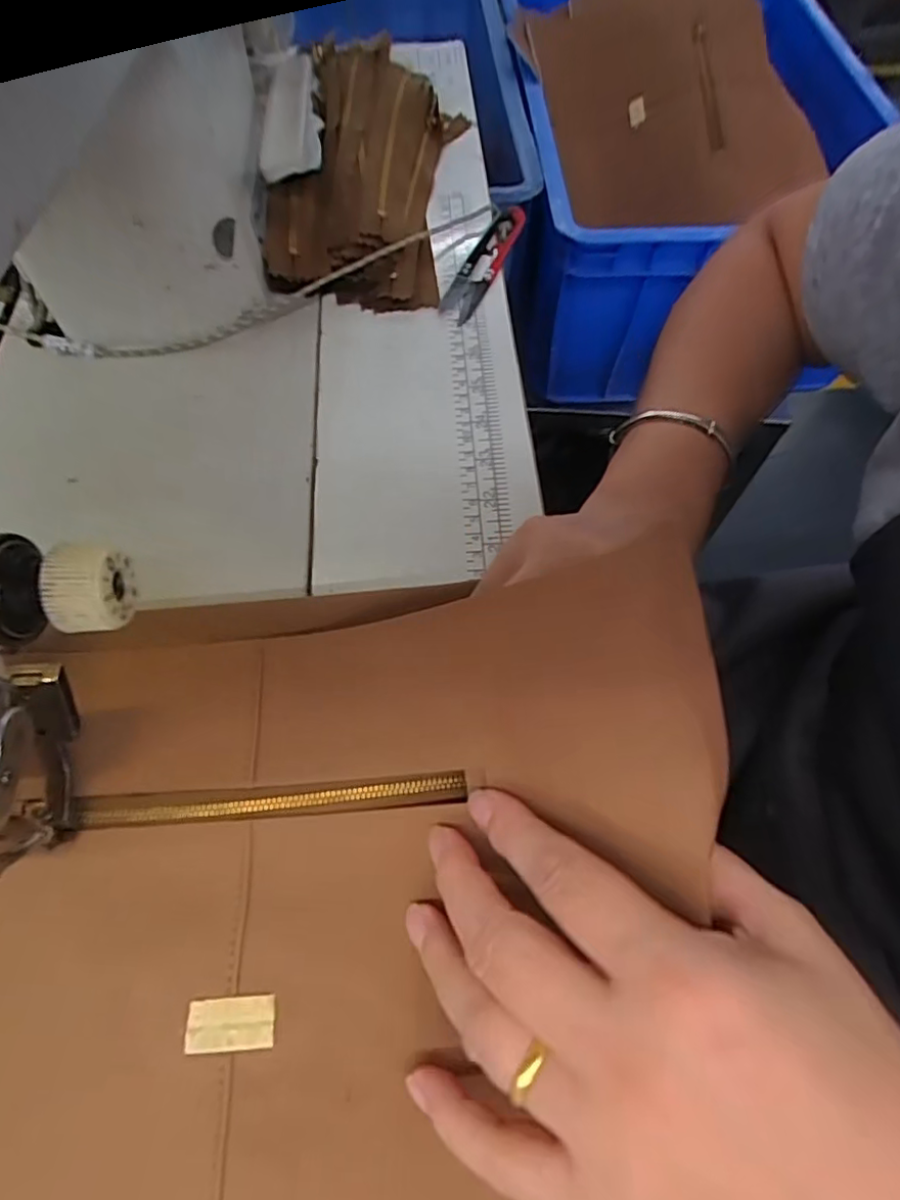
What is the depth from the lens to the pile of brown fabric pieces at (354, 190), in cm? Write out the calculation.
Opposite edges: (378, 37), (378, 311)
Real size across the view ≈ 18.4 cm
Size in the image = 311 − 37 = 274 px
Focal length ≈ 620 px
Depth = focal length × real size / size in the image = 620 × 18.4 / 274 = 41.6 cm
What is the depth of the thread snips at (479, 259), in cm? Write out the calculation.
Opposite edges: (523, 209), (455, 321)
Real size across the view ≈ 8.2 cm
Size in the image = √((523 − 455)² + (321 − 209)²) = 131 px
Depth = focal length × real size / size in the image = 620 × 8.2 / 131 = 38.8 cm
